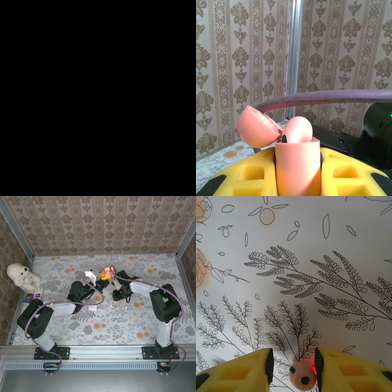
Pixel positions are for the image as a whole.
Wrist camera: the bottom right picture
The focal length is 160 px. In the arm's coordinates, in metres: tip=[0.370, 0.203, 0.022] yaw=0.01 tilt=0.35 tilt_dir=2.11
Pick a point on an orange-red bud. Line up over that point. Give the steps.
Orange-red bud: pixel (302, 376)
Spot straight below the gripper: (297, 346)
Gap right in the picture ≈ 0.005 m
Gap up in the picture ≈ -0.013 m
Picture right, in the arm's axes = (cos(yaw), sin(yaw)) = (cos(0.01), sin(0.01)) = (1.000, 0.010)
Picture up, in the arm's axes = (-sin(yaw), cos(yaw)) = (-0.010, 1.000)
Move = gap right × picture right + gap up × picture up = 0.005 × (1.000, 0.010) + (-0.013) × (-0.010, 1.000) = (0.005, -0.013) m
Goal = tip + move = (0.370, 0.203) + (0.005, -0.013) = (0.375, 0.190) m
Length of the move = √(0.005² + (-0.013)²) = 0.014 m
Lined up before moving (within 0.02 m)? 0.014 < 0.02, so yes
